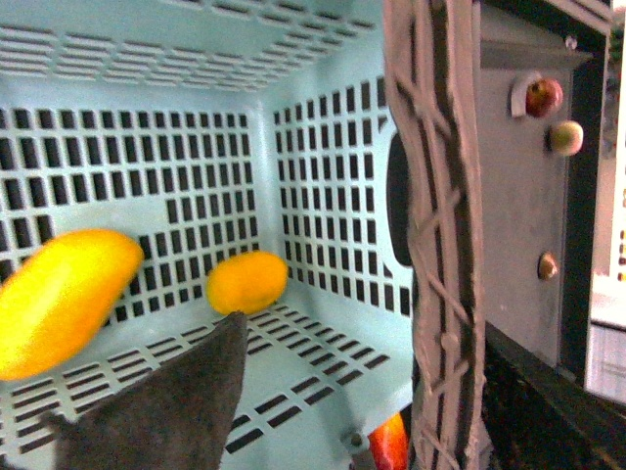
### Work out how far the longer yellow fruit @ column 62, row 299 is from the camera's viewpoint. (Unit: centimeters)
Roughly 25.5 cm.

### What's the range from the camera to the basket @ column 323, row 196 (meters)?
About 0.357 m from the camera.

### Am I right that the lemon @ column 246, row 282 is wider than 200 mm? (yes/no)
no

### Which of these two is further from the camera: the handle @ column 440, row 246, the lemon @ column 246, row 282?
It would be the lemon.

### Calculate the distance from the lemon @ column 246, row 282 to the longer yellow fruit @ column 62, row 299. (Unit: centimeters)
~14.9 cm

